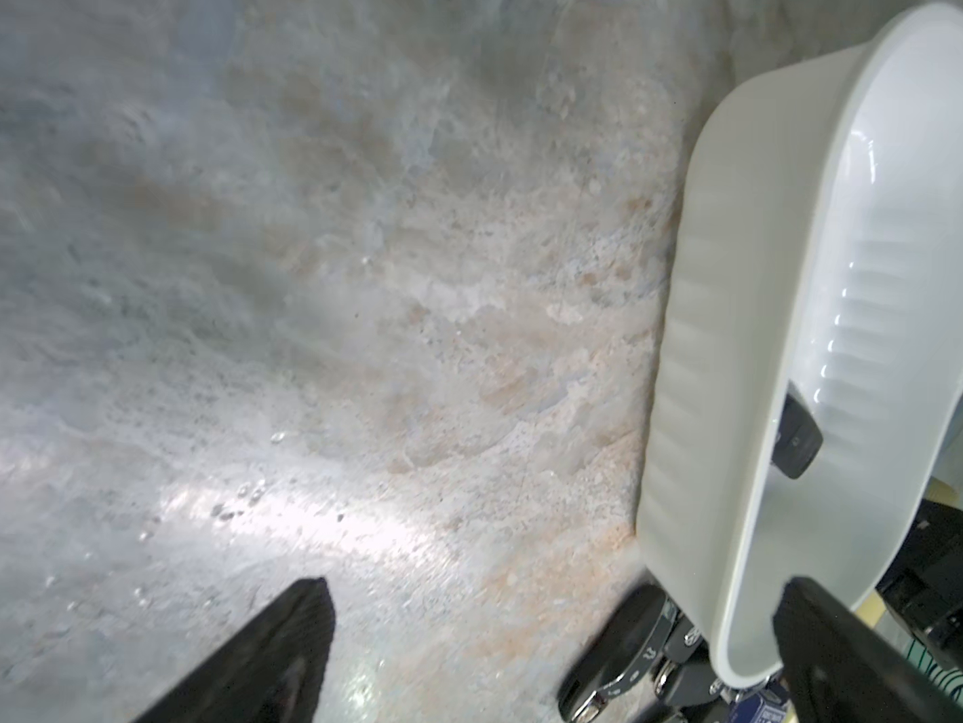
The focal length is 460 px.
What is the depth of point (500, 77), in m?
0.135
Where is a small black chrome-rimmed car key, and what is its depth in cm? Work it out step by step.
Position in the image: (623, 653)
Endpoints: (595, 642), (641, 676)
Size in the image = sqrt((641 - 595)^2 + (676 - 642)^2) = 57 px
Physical size ≈ 2.9 cm
Depth = focal length * physical size / size in the image = 460 * 2.9 / 57 = 23.4 cm
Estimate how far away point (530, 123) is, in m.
0.143
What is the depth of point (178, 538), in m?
0.126
